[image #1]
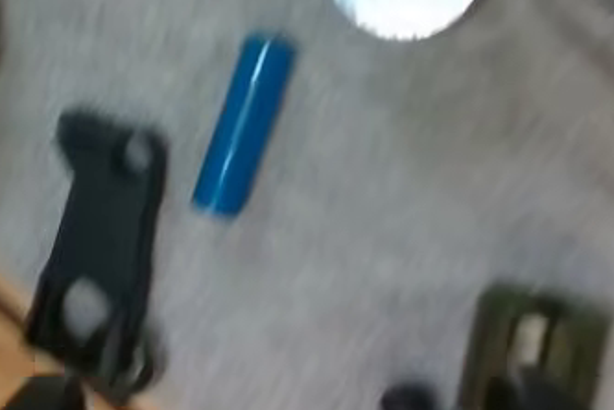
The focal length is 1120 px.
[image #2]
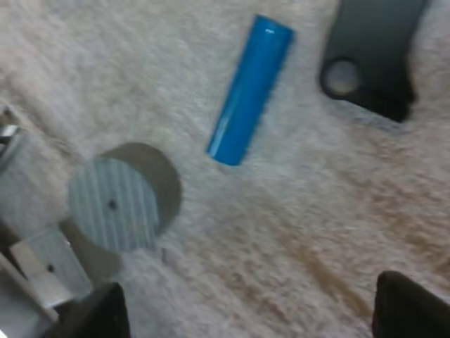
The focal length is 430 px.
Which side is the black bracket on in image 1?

left

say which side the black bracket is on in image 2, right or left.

right

